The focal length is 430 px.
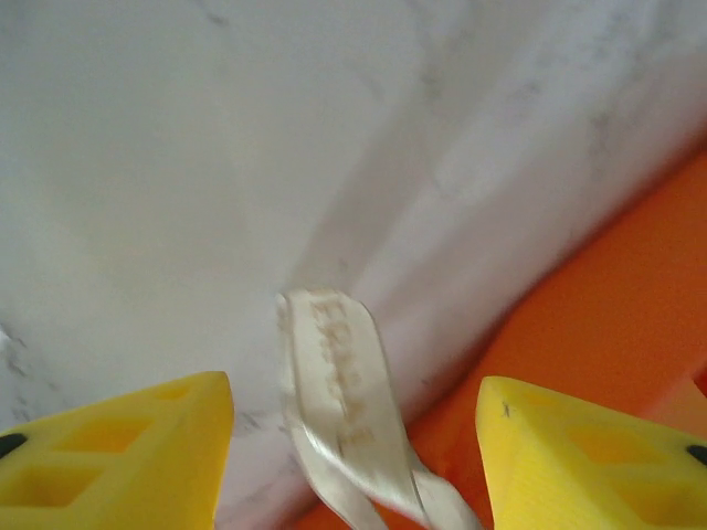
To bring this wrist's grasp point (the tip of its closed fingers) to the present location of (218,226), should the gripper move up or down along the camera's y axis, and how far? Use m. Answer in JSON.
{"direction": "up", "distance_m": 0.038}

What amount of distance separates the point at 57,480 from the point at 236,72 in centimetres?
7.5

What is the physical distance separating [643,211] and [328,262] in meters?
0.167

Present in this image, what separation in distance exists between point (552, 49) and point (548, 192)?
0.061m

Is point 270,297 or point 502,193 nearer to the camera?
point 270,297

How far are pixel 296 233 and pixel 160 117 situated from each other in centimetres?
4.6

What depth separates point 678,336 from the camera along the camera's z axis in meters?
0.193

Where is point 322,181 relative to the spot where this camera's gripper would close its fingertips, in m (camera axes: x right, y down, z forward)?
(-0.009, -0.051, 0.017)

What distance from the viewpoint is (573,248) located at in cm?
21.6

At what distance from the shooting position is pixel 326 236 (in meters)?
0.125

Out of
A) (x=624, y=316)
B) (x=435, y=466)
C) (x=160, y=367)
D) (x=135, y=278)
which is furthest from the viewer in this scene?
(x=435, y=466)

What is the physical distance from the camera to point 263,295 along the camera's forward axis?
12.6cm

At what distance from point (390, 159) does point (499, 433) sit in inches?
2.91

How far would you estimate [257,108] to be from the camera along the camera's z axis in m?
0.092

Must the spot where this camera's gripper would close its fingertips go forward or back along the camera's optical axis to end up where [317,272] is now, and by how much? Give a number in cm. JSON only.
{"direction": "forward", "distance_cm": 3.7}

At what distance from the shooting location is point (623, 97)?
158 mm

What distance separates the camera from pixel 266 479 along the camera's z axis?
0.198 meters

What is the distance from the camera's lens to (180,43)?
77 millimetres

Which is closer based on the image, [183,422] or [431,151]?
[183,422]

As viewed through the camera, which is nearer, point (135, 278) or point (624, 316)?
point (135, 278)

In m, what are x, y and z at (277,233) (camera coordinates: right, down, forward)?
(-0.020, -0.008, 0.115)

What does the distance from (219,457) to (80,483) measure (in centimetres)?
3.1

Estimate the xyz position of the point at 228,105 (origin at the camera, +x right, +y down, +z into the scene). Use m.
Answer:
(-0.025, -0.032, 0.088)

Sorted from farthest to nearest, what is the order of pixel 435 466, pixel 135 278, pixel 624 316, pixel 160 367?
pixel 435 466
pixel 624 316
pixel 160 367
pixel 135 278

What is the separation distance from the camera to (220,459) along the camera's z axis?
0.089 m

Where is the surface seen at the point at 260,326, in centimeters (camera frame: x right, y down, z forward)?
(-2.8, 1.9, 13.3)

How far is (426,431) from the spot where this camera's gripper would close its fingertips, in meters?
0.157
